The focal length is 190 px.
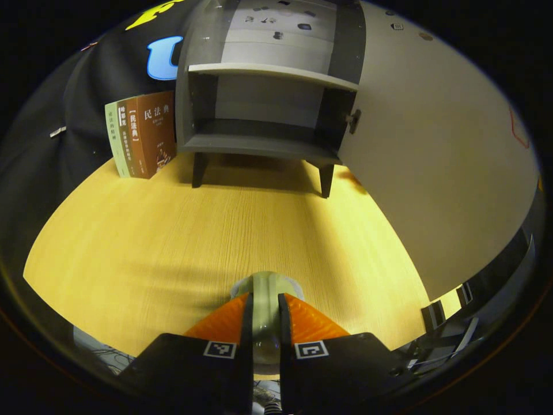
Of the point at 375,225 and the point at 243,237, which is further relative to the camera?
the point at 375,225

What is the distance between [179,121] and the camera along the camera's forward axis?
284 millimetres

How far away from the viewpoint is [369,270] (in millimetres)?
296

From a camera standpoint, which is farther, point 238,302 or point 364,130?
point 364,130

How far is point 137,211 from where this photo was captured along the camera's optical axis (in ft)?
1.011

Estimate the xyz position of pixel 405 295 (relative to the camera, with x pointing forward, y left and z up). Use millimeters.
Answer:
(253, -256, -190)

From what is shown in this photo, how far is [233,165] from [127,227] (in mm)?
342

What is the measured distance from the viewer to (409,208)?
0.598 ft

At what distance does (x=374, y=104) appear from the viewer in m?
0.234

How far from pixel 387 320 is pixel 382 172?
27.4cm

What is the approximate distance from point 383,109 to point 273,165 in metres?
0.374

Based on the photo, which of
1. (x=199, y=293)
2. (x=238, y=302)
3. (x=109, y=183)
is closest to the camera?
(x=238, y=302)

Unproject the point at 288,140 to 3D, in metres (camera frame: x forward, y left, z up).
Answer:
(0.401, -0.030, 0.175)

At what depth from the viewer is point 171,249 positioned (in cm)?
26.3

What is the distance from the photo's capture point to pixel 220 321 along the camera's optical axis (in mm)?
80

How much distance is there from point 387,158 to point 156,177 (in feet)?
1.683

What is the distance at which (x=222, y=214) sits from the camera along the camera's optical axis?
35.0 cm

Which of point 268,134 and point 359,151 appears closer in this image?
point 359,151

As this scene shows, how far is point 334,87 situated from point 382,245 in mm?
438

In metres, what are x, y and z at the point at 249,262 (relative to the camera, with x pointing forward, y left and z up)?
(0.276, 0.041, -0.099)

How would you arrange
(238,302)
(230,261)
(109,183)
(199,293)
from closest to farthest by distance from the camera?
(238,302) → (199,293) → (230,261) → (109,183)

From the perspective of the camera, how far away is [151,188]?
0.373 m

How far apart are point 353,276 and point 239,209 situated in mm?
264
